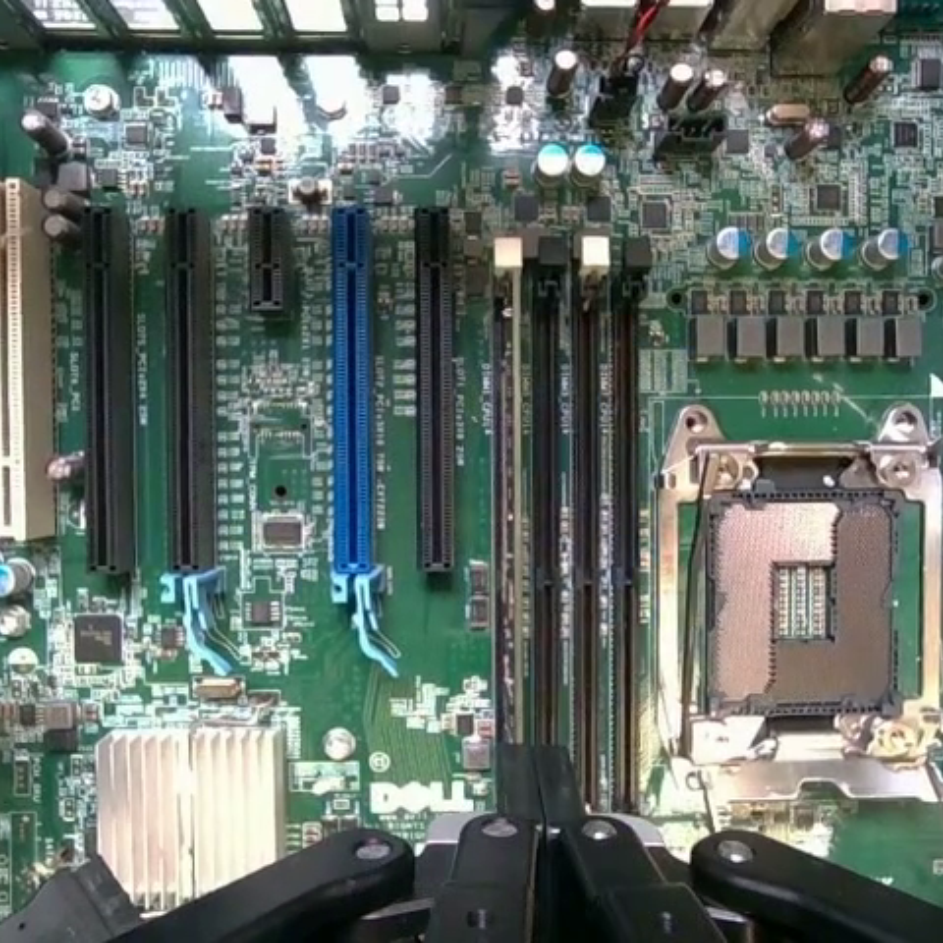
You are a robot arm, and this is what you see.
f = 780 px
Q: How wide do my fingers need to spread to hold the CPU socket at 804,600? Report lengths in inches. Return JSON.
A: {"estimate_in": 3.0}
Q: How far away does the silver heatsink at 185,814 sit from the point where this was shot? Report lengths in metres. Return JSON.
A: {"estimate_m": 0.192}
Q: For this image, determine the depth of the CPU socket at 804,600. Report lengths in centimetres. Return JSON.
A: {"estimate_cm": 20.2}
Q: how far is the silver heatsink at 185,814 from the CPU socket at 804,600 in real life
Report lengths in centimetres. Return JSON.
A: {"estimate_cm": 16.8}
